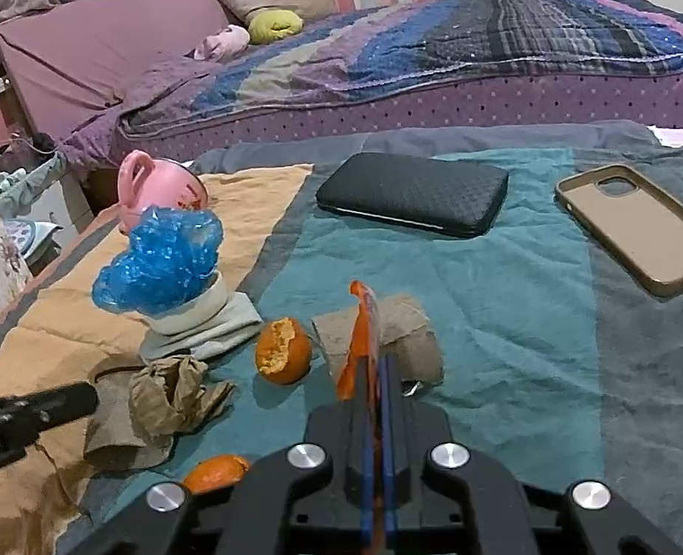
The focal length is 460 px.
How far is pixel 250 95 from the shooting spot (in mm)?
1041

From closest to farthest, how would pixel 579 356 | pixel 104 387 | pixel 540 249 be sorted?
pixel 579 356, pixel 104 387, pixel 540 249

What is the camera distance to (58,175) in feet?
4.217

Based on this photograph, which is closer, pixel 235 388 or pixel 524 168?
pixel 235 388

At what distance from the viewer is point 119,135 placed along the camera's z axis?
3.960 feet

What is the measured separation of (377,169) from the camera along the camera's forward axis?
0.392 meters

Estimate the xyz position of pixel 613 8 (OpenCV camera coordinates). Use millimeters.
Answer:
(825, -819, 1030)

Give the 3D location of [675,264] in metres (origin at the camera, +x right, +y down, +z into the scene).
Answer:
(0.203, -0.005, 0.224)

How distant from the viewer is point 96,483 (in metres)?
0.209

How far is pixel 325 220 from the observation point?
379 mm

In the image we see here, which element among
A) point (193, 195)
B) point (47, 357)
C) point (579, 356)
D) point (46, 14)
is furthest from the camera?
point (46, 14)

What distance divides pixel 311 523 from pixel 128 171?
1.235 feet

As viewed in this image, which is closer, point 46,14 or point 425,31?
point 425,31

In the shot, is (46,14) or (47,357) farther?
(46,14)

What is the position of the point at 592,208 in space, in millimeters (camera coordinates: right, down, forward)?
(184, -49, 296)

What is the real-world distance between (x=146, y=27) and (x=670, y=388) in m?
2.260

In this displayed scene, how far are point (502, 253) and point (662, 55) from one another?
2.426 ft

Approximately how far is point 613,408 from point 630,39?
2.910 feet

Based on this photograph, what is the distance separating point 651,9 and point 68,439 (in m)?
1.667

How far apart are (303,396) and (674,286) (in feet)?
0.717

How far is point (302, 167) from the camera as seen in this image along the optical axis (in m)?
0.457

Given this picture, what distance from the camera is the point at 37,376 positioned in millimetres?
295

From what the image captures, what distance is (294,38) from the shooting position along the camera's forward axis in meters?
1.648
